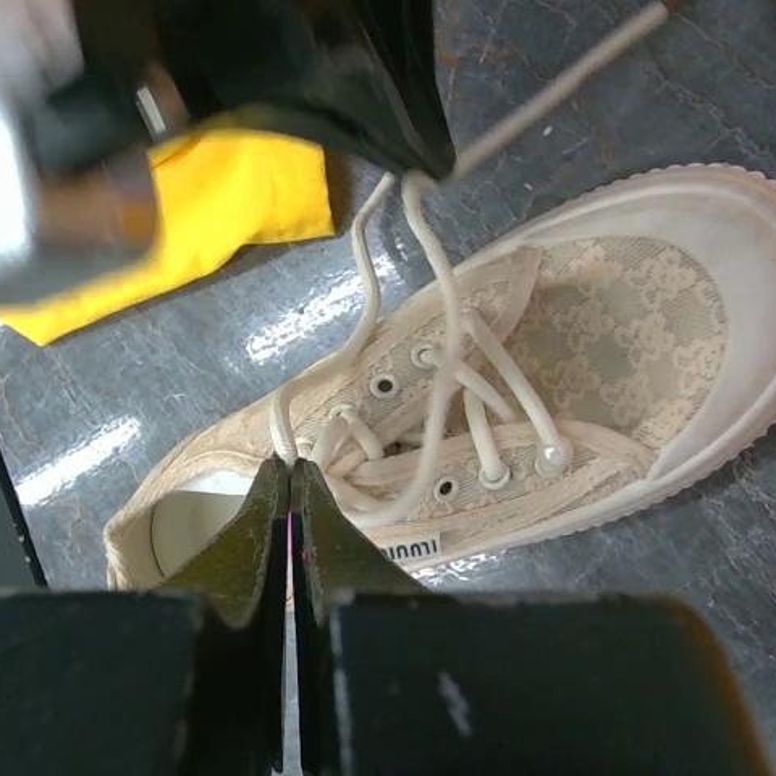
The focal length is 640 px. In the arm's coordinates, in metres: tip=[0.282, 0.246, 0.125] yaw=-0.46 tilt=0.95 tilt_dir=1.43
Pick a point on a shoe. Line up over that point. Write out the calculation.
Shoe: at (639, 324)
Going straight down, the gripper lands at: (345, 462)
Offset right in the image: about 0.079 m
Offset up in the image: about 0.039 m
Image right, in the arm's axes = (cos(yaw), sin(yaw)) = (cos(-0.46), sin(-0.46)) = (0.896, -0.444)
Image up, in the arm's axes = (-sin(yaw), cos(yaw)) = (0.444, 0.896)
Move = offset right * image right + offset up * image up = 0.079 * (0.896, -0.444) + 0.039 * (0.444, 0.896) = (0.088, 0.000) m
New position = tip + move = (0.282, 0.246) + (0.088, 0.000) = (0.370, 0.246) m
Length of the move = sqrt(0.088^2 + 0.000^2) = 0.088 m
Lined up before moving (within 0.02 m)? 0.088 >= 0.02, so no
